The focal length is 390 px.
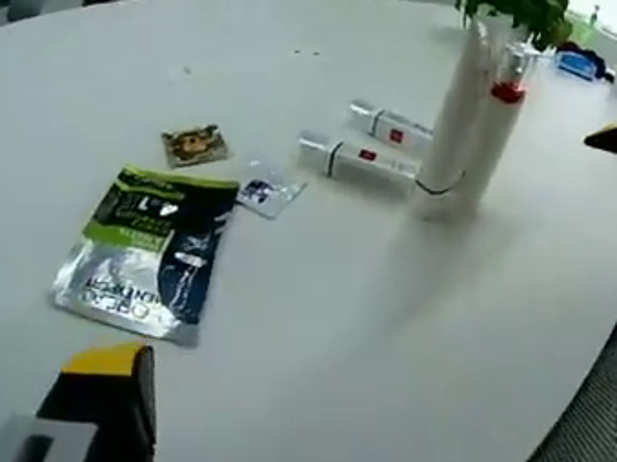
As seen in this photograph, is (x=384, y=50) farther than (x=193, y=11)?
No

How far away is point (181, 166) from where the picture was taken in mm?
357

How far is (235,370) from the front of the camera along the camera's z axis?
0.22 meters

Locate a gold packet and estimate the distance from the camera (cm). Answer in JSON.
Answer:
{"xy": [193, 142], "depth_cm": 38.7}

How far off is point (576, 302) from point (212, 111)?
17.37 inches

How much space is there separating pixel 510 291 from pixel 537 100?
57.6cm

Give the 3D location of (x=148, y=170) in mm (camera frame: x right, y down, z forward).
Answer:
(-158, -53, 347)

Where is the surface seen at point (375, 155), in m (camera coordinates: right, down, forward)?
(0.064, -0.072, 0.356)

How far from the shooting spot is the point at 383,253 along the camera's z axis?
30.7 cm

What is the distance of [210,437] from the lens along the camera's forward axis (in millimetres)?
190

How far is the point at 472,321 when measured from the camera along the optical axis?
10.36 inches

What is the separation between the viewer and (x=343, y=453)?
7.51 inches

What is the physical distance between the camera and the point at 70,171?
1.078ft

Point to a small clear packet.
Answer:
[272,190]

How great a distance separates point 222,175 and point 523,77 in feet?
0.95

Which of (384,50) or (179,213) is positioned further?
(384,50)

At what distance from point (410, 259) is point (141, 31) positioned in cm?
67.9

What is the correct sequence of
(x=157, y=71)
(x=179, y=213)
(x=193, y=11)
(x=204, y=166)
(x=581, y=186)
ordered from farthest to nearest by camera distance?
(x=193, y=11), (x=157, y=71), (x=581, y=186), (x=204, y=166), (x=179, y=213)

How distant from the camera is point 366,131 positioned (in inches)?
17.51
